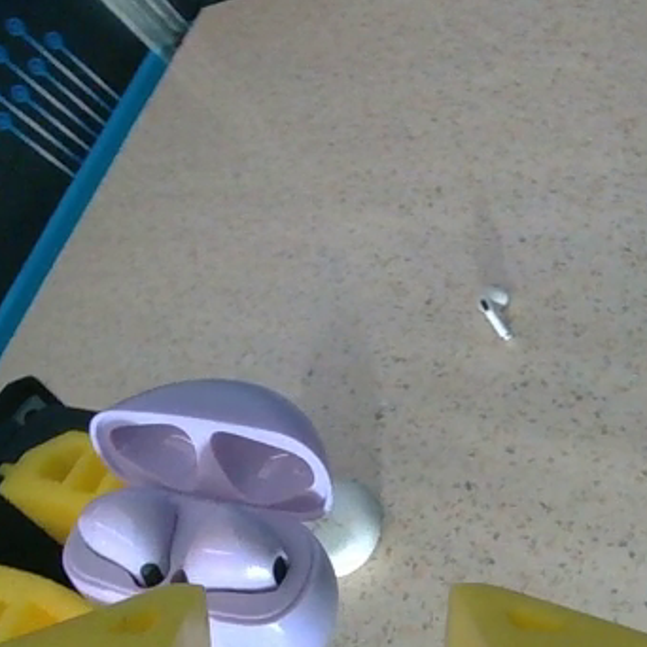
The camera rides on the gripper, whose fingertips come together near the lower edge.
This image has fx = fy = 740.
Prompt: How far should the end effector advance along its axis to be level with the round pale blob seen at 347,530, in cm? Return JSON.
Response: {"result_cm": 21.9}

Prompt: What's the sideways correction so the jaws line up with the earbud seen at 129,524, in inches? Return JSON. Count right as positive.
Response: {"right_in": -1.3}

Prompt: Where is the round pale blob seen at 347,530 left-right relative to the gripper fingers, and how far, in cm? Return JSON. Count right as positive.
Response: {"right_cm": 1.3}

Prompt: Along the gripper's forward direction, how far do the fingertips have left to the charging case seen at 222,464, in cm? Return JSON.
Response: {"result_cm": 3.6}

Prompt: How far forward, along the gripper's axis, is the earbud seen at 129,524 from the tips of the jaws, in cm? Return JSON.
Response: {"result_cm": 2.9}

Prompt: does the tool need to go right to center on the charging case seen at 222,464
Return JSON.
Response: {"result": false}

